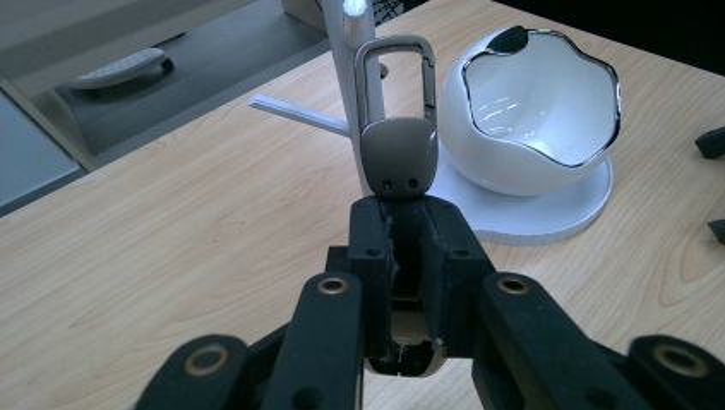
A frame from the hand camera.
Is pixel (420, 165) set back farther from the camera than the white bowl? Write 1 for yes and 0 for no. 0
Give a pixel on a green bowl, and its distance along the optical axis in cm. The camera can't see the green bowl from here.
